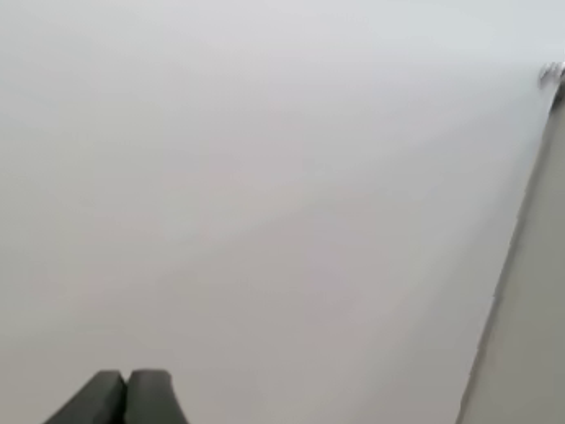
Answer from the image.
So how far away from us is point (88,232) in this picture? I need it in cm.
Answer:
~43.4 centimetres
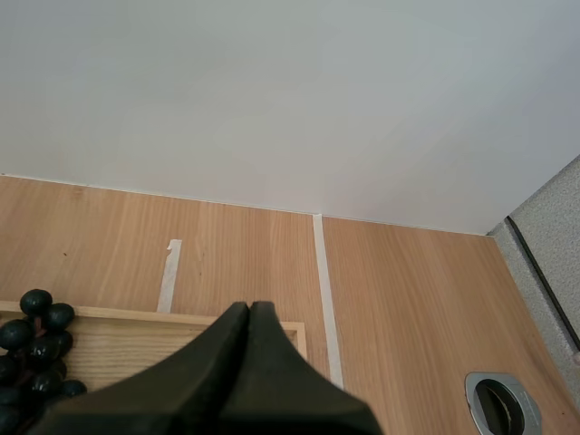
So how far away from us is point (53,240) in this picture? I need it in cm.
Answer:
~34.3 centimetres
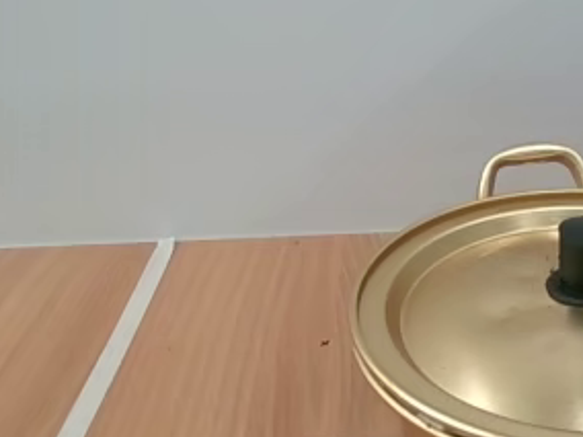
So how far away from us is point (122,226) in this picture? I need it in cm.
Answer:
~51.9 centimetres
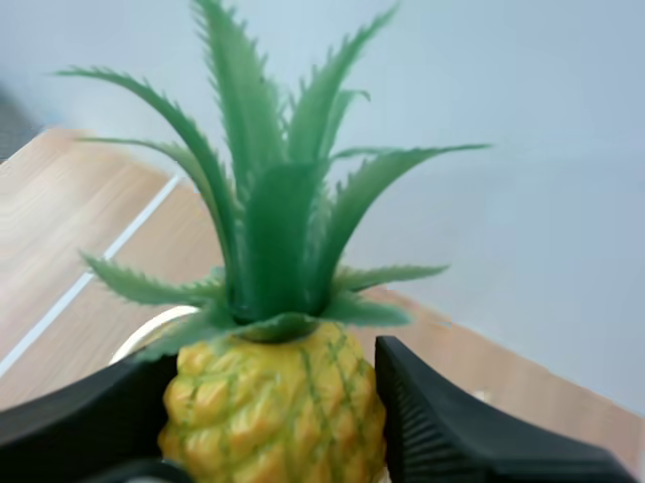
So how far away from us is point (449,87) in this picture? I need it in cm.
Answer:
~21.9 centimetres
